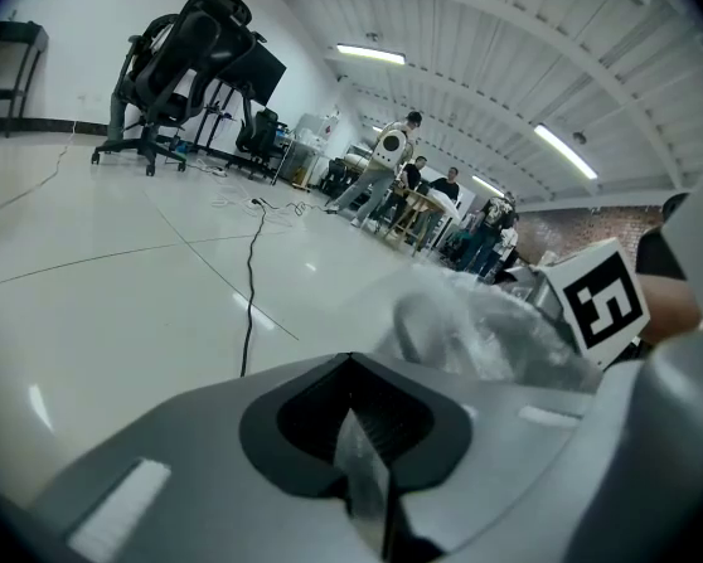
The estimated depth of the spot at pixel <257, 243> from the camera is 0.70 m.
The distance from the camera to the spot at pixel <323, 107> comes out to 3.26 m.
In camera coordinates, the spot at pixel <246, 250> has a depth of 0.62 m.
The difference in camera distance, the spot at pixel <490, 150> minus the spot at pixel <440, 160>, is -1.43 m.
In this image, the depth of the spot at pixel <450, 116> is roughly 2.82 m.
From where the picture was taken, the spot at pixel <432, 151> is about 4.51 m away.
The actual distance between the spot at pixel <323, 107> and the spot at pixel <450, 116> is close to 2.79 m.
